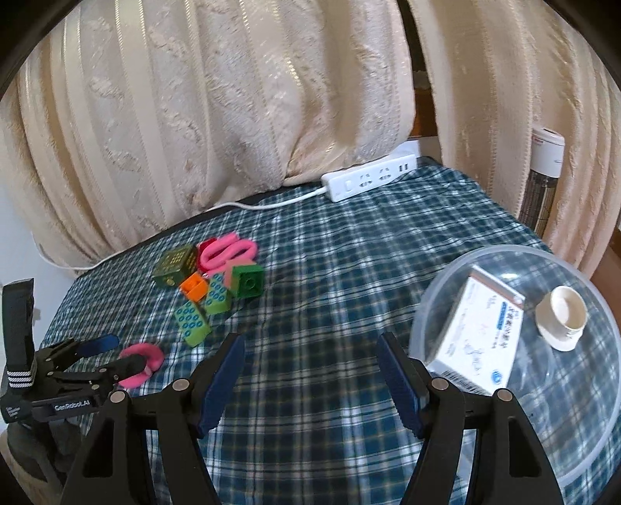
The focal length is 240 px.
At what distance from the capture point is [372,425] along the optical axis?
142 millimetres

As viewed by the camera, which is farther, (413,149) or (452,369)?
(413,149)

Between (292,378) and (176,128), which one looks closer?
(292,378)

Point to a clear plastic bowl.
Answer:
(438,288)

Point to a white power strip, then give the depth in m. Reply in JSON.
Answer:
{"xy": [368, 177], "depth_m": 0.378}

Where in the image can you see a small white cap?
(560,317)

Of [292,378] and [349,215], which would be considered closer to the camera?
[292,378]

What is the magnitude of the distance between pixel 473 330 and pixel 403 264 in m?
0.118

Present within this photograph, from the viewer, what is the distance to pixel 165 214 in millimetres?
493

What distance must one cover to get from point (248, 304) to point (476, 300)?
0.734 feet

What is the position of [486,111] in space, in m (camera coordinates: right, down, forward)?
(0.341, -0.317, 0.293)

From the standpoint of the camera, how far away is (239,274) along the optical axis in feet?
0.788

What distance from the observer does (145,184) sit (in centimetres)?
42.9

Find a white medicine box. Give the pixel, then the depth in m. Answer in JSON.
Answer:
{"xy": [477, 334], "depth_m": 0.138}

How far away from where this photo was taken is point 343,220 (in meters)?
0.337

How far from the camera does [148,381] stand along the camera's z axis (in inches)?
8.20

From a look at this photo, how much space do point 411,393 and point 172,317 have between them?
307 mm

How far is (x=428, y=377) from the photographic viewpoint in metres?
0.075

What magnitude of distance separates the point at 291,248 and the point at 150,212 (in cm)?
42.1

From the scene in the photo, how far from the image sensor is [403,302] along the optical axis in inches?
8.28

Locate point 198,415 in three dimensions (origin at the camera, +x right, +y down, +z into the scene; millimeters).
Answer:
(-36, 45, 60)
